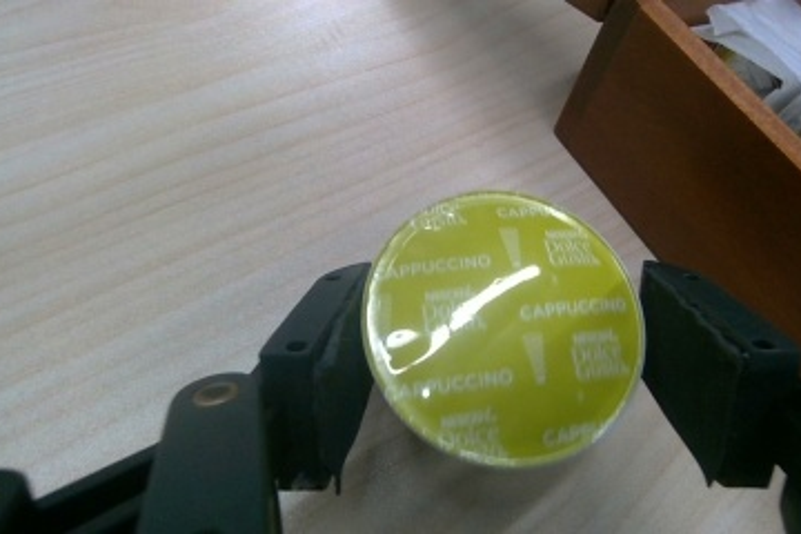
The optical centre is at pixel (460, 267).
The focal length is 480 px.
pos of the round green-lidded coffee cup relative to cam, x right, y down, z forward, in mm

(7, 9, 79)

